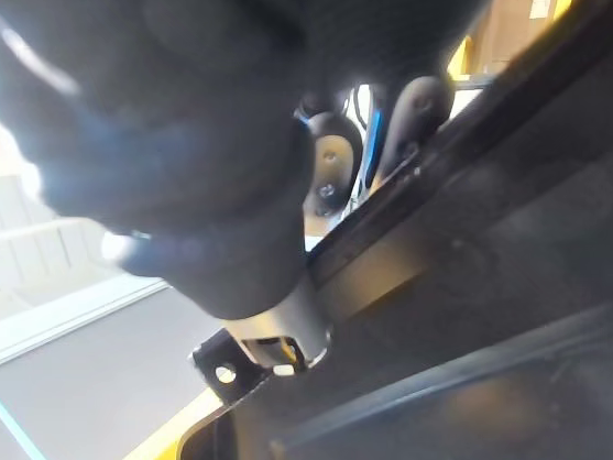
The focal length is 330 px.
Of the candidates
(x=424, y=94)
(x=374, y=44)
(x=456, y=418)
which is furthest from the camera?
(x=456, y=418)

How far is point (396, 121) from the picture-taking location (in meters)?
0.10

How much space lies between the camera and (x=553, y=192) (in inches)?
4.13

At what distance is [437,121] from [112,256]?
0.290ft

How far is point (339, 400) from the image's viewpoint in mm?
147

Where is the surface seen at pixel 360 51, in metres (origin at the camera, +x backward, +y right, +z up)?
(-0.066, 0.010, 0.034)

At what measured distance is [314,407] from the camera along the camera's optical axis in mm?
165

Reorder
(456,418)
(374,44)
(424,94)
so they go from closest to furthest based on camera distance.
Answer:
(374,44), (424,94), (456,418)

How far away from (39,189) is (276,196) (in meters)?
0.04

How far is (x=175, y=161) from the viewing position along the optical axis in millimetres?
52

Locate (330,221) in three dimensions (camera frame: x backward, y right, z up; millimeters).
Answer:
(-118, 9, 3)

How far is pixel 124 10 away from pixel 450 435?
160 millimetres

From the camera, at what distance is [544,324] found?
10.8 centimetres

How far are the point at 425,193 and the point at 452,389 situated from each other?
2.83 inches

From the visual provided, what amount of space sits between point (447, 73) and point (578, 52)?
1.44 inches

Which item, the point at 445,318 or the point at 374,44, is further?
the point at 445,318

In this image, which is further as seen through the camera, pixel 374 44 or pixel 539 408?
pixel 539 408

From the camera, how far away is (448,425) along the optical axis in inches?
4.97

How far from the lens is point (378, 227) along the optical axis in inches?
4.10

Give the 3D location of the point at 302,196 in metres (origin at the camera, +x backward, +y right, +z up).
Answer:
(-0.071, -0.001, 0.007)

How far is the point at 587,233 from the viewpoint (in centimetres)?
10.9

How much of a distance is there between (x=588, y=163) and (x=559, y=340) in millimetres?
54

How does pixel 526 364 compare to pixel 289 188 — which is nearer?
pixel 289 188
